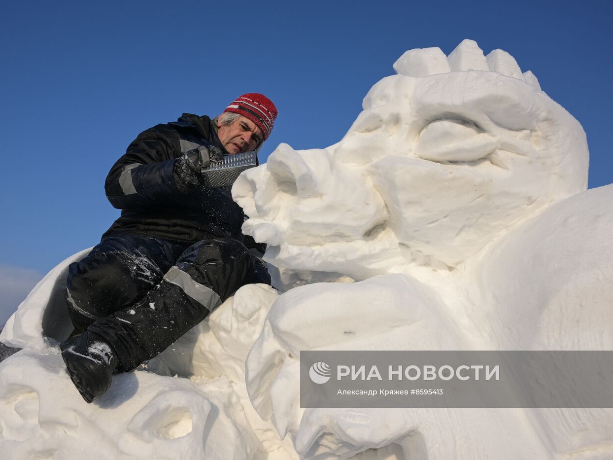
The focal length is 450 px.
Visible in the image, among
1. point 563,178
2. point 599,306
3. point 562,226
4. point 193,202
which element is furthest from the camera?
point 193,202

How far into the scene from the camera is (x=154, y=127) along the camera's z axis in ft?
8.21

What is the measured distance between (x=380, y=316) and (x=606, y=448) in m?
0.64

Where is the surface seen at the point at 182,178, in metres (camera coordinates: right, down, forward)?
(-0.55, -0.23, 2.00)

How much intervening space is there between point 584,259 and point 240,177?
3.65ft

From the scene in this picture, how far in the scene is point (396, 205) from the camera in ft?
5.16

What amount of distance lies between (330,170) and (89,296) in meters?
1.11

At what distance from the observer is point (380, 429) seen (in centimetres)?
123

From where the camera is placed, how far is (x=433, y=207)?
1.55 metres

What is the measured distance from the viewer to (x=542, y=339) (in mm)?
1248

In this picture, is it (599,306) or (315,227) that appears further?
(315,227)

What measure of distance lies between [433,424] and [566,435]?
13.1 inches

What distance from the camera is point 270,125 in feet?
9.57

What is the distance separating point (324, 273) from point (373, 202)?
66 cm

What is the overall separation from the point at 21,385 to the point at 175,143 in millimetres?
1339

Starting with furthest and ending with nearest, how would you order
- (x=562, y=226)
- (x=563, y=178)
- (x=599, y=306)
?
(x=563, y=178) > (x=562, y=226) > (x=599, y=306)

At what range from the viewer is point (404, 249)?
1.70 meters

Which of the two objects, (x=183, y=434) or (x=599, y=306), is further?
(x=183, y=434)

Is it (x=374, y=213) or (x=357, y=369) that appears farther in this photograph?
(x=374, y=213)

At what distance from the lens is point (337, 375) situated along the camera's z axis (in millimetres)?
1346

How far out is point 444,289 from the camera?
5.36 ft

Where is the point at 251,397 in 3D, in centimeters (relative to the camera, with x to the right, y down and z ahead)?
(-19, 57, 153)

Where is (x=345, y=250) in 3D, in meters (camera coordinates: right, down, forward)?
(0.14, 0.07, 1.64)
